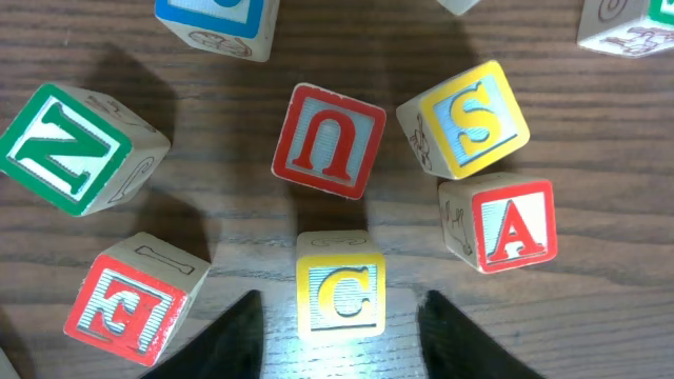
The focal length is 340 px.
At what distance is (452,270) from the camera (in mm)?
149

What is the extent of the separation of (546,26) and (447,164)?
0.267 feet

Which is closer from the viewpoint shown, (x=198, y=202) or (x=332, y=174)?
(x=332, y=174)

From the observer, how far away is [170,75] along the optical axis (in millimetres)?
127

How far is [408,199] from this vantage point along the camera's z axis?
143 millimetres

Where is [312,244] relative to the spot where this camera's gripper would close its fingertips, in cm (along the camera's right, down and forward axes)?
(-0.9, -1.4, 2.7)

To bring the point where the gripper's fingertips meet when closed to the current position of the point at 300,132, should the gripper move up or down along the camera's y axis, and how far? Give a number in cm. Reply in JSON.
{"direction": "up", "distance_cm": 5.1}

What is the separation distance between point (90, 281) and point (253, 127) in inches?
2.90

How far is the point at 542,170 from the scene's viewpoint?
0.147 m

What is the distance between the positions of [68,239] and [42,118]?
5.6cm

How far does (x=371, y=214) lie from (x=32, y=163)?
11.3 centimetres

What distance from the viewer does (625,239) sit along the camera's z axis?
0.511ft

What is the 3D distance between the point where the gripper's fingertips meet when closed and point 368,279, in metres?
0.019

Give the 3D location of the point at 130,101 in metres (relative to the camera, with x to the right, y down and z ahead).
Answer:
(-0.078, -0.033, 0.127)

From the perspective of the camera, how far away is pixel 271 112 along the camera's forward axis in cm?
13.2

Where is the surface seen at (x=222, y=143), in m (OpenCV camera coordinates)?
(-0.045, -0.018, 0.132)

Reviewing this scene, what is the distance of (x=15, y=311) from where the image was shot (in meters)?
0.133

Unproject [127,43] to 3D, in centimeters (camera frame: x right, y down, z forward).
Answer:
(-7.8, -5.4, 12.4)

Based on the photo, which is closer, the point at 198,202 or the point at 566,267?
the point at 198,202

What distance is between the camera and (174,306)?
10.8cm

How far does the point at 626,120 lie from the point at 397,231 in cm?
11.2

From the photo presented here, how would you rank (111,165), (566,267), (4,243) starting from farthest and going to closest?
(566,267), (4,243), (111,165)

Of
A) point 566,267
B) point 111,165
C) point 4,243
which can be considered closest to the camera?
point 111,165

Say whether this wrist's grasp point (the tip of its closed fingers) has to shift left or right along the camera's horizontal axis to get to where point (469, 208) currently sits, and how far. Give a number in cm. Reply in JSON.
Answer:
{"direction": "right", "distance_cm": 4.5}

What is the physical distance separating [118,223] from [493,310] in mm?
162

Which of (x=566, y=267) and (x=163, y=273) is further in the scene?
(x=566, y=267)

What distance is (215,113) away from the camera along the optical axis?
130 millimetres
